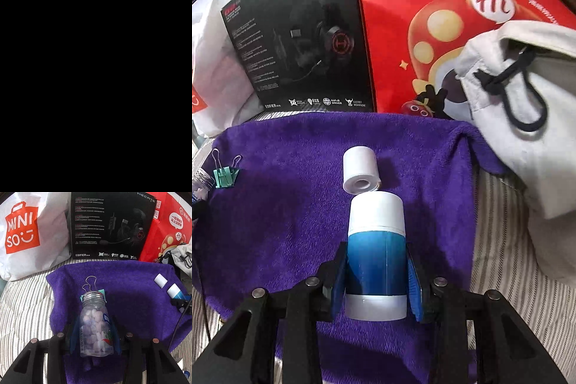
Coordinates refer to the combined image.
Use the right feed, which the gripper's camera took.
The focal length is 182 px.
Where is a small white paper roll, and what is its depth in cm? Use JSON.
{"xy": [360, 174], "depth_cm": 13.0}
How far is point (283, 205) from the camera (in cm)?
15.7
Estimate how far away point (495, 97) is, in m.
0.07
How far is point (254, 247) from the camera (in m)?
0.14
